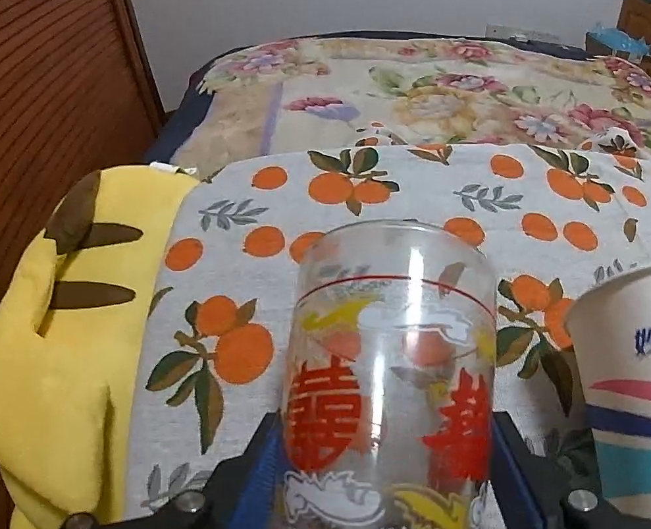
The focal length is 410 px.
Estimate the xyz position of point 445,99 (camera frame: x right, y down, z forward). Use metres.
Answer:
(0.240, -0.357, 0.787)

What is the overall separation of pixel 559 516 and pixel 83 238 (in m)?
0.396

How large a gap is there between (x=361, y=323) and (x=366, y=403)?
0.020 meters

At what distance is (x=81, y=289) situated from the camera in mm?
314

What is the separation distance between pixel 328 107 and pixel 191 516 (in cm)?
77.9

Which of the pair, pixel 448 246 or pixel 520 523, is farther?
pixel 448 246

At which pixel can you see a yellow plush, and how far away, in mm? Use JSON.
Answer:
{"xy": [57, 354], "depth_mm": 255}

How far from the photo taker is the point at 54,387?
0.768ft

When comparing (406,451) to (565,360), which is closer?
(406,451)

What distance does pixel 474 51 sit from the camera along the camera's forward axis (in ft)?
3.254

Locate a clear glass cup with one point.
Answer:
[385, 440]

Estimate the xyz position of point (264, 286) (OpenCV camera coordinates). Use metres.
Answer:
(-0.027, 0.009, 0.180)

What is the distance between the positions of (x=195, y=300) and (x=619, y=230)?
224 millimetres

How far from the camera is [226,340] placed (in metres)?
0.163

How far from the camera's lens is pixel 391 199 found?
0.684ft

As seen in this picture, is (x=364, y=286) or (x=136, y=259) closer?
(x=364, y=286)

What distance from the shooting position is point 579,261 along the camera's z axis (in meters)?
0.172

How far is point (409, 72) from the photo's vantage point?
897mm

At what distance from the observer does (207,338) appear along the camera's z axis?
6.45 inches
